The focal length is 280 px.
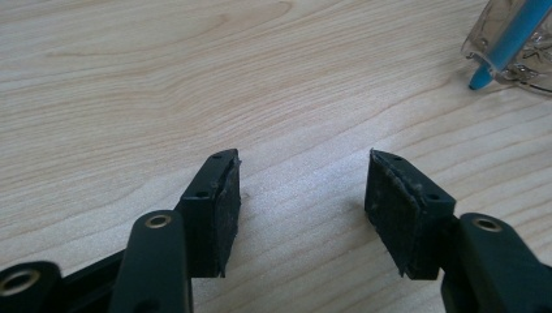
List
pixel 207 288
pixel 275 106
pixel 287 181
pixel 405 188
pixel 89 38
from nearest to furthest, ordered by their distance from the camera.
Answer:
pixel 405 188 → pixel 207 288 → pixel 287 181 → pixel 275 106 → pixel 89 38

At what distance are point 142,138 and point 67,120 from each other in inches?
1.48

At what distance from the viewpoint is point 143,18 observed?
0.547ft

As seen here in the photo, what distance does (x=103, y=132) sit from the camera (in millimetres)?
124

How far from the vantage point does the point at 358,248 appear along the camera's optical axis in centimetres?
10.0

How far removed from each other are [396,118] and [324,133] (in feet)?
0.119

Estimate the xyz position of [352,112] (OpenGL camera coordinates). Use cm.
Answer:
(3.7, 2.0, -13.3)

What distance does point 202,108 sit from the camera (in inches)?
5.20

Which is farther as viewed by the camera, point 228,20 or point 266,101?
point 228,20

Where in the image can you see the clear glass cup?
(514, 44)

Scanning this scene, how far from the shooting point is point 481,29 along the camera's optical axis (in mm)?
123

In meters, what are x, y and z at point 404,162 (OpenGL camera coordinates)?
(0.038, -0.002, -0.083)

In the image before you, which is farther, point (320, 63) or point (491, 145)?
point (320, 63)

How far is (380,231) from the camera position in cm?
9.5

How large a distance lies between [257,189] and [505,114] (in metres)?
0.126

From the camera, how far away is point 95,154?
0.387 feet

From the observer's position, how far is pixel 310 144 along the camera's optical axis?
0.404 ft

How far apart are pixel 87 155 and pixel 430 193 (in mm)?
127
